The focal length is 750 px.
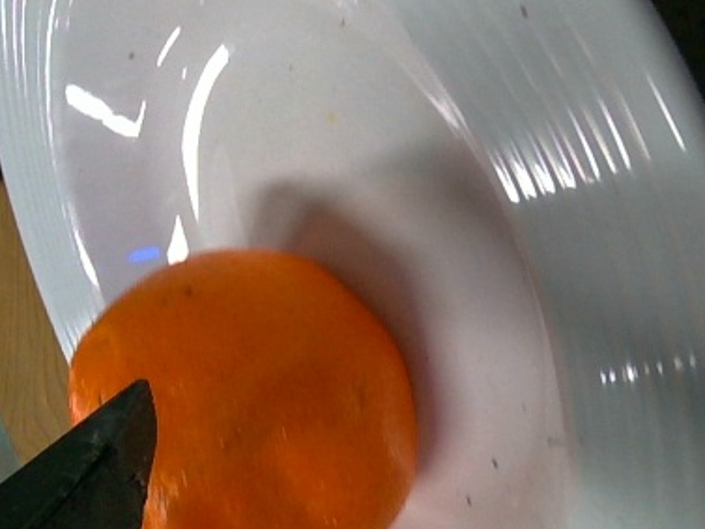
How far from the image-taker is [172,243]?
201 millimetres

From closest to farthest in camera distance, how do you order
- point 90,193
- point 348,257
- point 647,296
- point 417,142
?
point 647,296 → point 417,142 → point 348,257 → point 90,193

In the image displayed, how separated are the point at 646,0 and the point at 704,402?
39 mm

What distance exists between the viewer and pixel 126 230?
0.671ft

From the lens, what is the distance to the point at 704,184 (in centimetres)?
6.4

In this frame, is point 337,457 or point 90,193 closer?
point 337,457

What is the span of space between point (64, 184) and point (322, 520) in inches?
4.83

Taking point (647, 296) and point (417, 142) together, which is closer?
point (647, 296)

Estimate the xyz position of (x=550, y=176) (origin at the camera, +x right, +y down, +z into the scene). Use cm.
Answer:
(2.1, -0.9, 7.8)

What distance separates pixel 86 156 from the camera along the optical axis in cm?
19.7

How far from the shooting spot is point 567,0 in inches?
2.62

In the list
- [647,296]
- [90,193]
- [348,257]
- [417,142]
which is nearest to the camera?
[647,296]

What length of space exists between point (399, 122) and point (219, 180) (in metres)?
0.07

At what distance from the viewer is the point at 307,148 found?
0.15 metres

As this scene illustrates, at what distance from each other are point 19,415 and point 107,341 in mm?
359

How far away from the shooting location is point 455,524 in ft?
0.49

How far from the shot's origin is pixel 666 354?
0.07m

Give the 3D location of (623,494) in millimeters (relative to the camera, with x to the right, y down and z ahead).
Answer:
(32, 27, 88)

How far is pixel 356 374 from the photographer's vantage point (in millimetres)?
135

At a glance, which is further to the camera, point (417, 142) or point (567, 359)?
point (417, 142)

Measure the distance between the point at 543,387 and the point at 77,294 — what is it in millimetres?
149

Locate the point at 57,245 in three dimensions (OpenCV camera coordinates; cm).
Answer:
(-8.5, -0.6, 21.7)

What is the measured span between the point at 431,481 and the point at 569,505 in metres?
0.06
